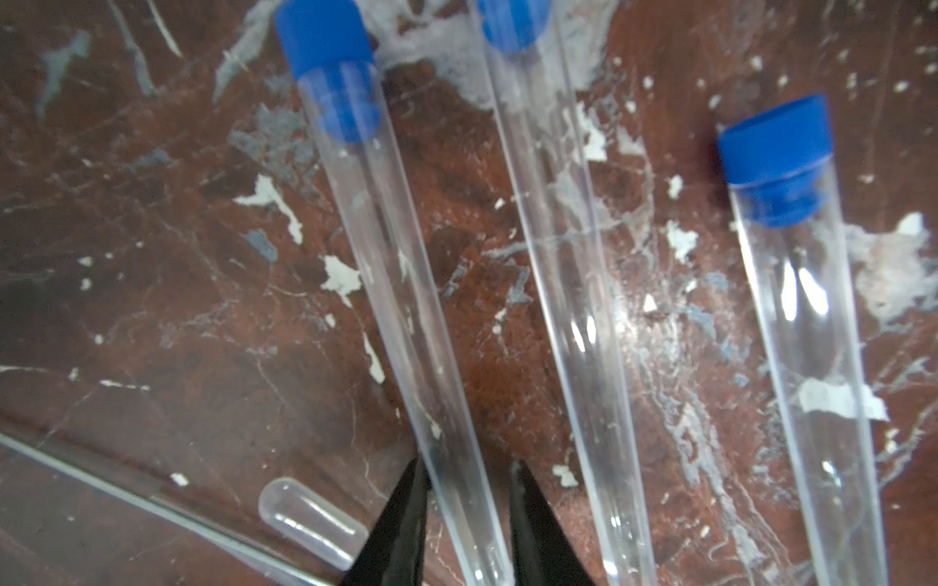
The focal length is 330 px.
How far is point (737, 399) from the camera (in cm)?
8.7
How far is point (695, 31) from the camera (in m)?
0.07
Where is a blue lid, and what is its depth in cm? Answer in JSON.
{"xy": [513, 19], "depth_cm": 6.6}
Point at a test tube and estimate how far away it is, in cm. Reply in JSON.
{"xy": [343, 66], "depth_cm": 6.3}
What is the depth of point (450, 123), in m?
0.07
